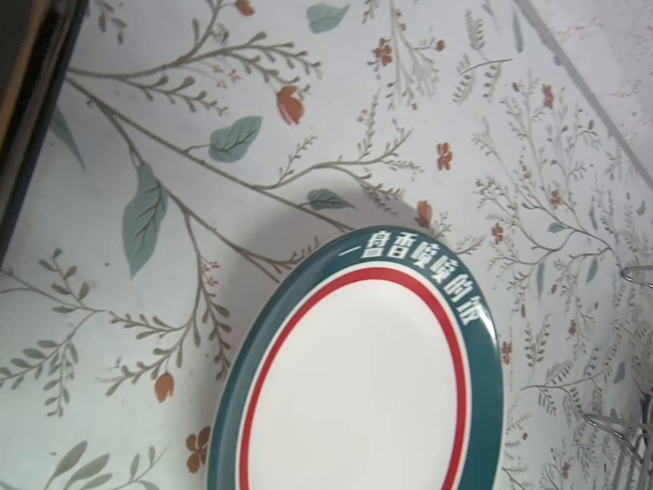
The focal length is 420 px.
**Question:** Looking at this photo, what's the depth of the spot at (x=245, y=295)?
A. 12 cm
B. 18 cm
**Answer:** B

**Question:** How far are the spot at (x=593, y=476) and the spot at (x=342, y=260) from each other?
A. 4 cm
B. 18 cm
C. 38 cm
D. 9 cm
**Answer:** C

**Question:** depth from camera for the spot at (x=345, y=33)
A. 15 cm
B. 35 cm
C. 53 cm
D. 23 cm
**Answer:** D

**Question:** Give an estimate of the distance between the spot at (x=245, y=295) and the spot at (x=345, y=33).
A. 21 cm
B. 14 cm
C. 9 cm
D. 6 cm
**Answer:** B

**Question:** Which is at a greater distance from the camera, the spot at (x=593, y=476) or the spot at (x=342, y=260)?
A. the spot at (x=593, y=476)
B. the spot at (x=342, y=260)
**Answer:** A

**Question:** Checking: how far is the spot at (x=255, y=461) from my camera right now?
A. 18 cm
B. 12 cm
C. 9 cm
D. 26 cm
**Answer:** A

**Question:** Report the depth value at the spot at (x=220, y=337).
A. 9 cm
B. 62 cm
C. 17 cm
D. 33 cm
**Answer:** C

